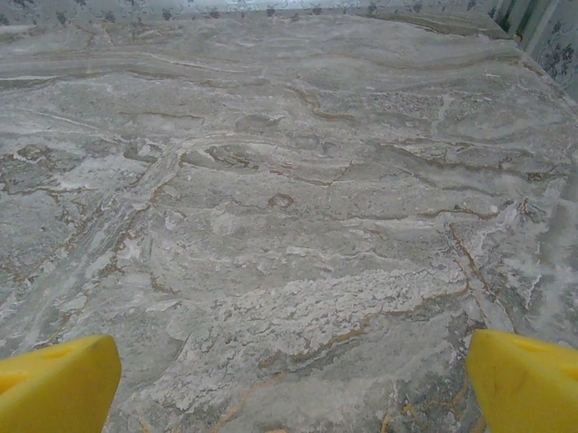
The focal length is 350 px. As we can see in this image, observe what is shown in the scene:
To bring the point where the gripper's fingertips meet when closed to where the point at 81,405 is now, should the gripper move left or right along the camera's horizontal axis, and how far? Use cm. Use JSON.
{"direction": "left", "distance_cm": 4.8}

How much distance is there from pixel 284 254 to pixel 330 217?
36 mm

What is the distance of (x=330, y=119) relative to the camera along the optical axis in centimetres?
26.0

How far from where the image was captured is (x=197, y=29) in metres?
0.358

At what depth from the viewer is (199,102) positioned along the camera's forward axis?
275mm

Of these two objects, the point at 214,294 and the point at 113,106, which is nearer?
the point at 214,294

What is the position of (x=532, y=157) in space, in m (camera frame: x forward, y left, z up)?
(0.232, -0.161, 0.040)

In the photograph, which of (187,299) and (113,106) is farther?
(113,106)

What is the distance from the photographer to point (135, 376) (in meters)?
0.148

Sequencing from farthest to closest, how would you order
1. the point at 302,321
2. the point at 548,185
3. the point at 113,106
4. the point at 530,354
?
the point at 113,106 > the point at 548,185 > the point at 302,321 > the point at 530,354

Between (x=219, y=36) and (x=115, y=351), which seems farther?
(x=219, y=36)

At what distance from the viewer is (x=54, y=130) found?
0.835 feet

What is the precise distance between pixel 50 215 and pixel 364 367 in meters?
0.192

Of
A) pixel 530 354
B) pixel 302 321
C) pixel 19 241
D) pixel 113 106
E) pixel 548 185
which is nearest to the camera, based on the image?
pixel 530 354

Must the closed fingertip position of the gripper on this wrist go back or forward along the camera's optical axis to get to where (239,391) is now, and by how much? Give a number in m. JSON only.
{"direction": "forward", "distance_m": 0.051}

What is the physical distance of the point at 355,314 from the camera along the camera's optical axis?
16.5 cm

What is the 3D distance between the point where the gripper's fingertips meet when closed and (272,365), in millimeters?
65

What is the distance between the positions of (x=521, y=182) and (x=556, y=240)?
4.4cm

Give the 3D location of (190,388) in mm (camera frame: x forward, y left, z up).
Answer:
(145, 41, -71)

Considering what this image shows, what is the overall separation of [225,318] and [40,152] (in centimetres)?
18.4

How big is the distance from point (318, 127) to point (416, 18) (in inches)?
8.61

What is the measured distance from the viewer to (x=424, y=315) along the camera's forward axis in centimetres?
16.4

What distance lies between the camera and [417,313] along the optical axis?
16.5 centimetres

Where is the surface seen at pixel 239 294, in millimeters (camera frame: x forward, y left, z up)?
(172, 25, -38)

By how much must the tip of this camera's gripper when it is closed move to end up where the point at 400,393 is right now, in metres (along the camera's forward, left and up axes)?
(0.050, -0.044, -0.037)

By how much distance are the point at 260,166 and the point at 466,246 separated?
130 millimetres

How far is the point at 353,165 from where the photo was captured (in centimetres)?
22.9
